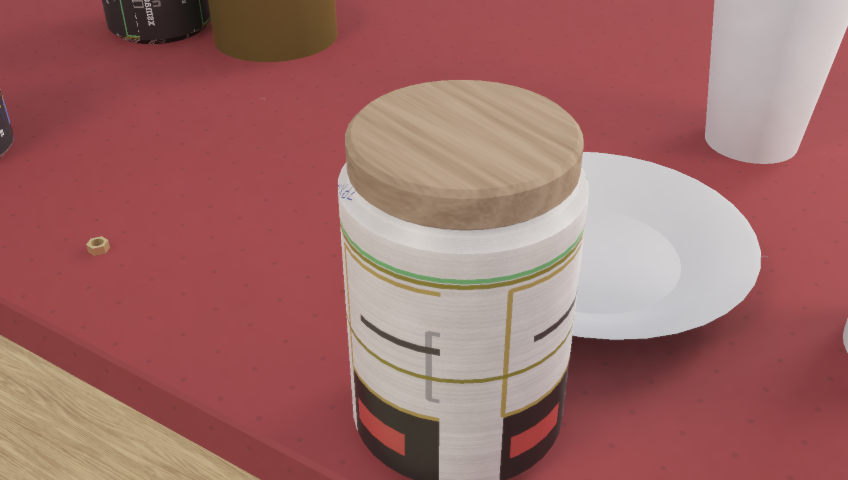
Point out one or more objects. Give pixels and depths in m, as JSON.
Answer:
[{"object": "nut", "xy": [98, 246], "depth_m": 0.476}]

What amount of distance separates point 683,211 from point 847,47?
11.78 inches

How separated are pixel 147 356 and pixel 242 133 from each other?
0.21m

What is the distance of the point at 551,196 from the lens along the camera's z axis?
0.29 meters

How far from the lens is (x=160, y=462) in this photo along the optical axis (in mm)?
1293

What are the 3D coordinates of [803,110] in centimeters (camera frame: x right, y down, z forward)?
(21.9, -7.5, 53.1)

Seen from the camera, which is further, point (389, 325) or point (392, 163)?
point (389, 325)

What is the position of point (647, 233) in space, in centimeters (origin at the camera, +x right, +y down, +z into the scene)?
(11.8, -0.3, 48.5)

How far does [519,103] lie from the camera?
1.056ft

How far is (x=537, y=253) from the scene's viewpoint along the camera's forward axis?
0.954 feet

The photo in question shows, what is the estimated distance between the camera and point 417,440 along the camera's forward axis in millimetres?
336

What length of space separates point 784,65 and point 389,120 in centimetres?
29.2

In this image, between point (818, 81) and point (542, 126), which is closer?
point (542, 126)

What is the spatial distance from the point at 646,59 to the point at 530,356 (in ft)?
1.36

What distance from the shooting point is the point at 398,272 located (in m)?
0.29

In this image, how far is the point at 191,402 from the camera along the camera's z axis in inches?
15.50

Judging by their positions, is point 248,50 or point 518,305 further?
point 248,50

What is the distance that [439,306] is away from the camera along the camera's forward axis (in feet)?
0.97
